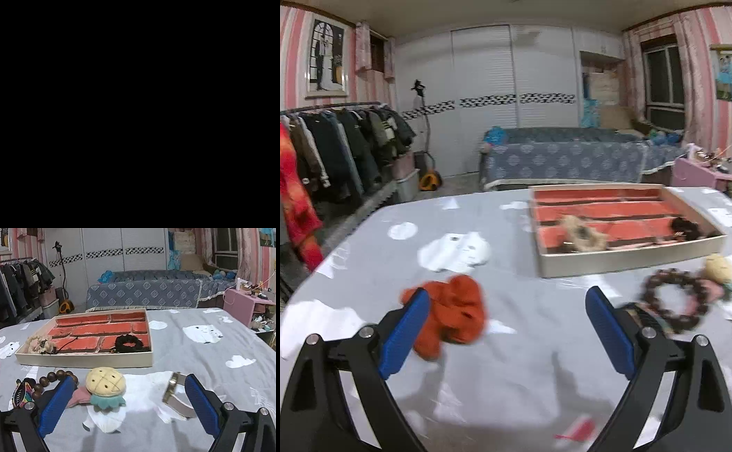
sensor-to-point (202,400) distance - 7.8 cm
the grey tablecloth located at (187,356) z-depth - 28.7 cm
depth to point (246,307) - 123.3 cm
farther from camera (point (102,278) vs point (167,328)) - Point (102,278)
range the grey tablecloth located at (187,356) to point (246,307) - 149.8 cm
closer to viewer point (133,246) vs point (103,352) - Point (103,352)
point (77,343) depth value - 35.9 cm
